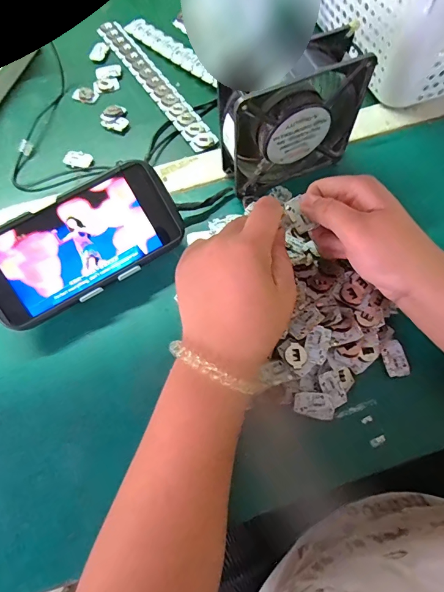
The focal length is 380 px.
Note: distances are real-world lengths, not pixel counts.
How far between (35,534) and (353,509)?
0.907 ft

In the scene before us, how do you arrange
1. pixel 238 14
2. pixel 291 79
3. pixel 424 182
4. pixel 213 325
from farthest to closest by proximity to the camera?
pixel 238 14 > pixel 424 182 > pixel 291 79 > pixel 213 325

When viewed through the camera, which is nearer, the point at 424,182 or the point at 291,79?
the point at 291,79

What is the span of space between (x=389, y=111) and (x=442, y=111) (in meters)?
0.065

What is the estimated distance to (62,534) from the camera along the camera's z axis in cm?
28.6

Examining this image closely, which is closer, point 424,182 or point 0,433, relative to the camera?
point 0,433

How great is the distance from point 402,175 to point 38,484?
1.490 feet

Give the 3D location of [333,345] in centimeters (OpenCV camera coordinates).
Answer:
(8.8, 3.9, 29.9)

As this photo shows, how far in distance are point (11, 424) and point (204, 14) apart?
22.29 inches

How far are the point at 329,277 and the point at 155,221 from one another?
16.0cm

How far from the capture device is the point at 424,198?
0.410 meters

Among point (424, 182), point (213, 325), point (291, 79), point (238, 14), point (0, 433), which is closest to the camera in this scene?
point (213, 325)

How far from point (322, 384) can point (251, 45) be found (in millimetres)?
478

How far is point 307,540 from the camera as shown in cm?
35.4

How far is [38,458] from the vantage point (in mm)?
308

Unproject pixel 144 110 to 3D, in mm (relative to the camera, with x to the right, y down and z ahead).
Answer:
(-92, -221, 451)

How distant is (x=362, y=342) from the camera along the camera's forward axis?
306mm

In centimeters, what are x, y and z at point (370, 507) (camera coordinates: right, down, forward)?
(13.8, 19.7, 35.3)

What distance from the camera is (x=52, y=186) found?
41.5 centimetres

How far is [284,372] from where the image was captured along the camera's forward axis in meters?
0.304

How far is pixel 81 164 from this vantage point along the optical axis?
42.0 centimetres

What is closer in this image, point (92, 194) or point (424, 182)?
point (92, 194)

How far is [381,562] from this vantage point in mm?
266
